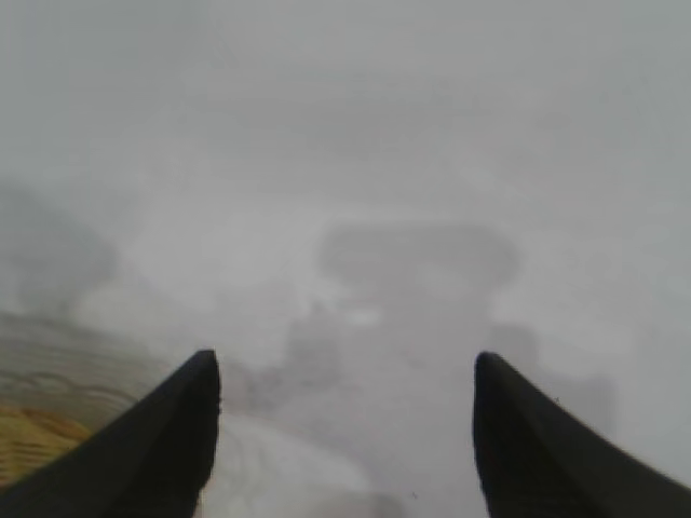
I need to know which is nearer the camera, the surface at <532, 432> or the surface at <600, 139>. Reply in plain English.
The nearer one is the surface at <532, 432>.

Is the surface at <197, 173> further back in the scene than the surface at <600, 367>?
yes

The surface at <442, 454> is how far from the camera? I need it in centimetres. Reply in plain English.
The camera is 25.5 centimeters from the surface at <442, 454>.

